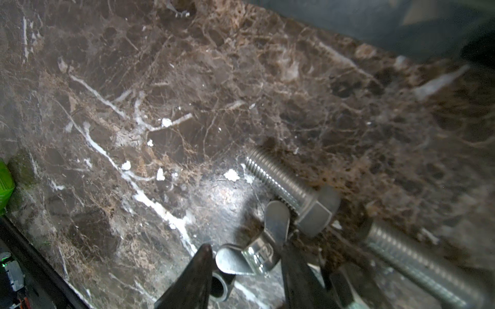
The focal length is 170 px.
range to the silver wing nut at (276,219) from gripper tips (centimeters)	2.4
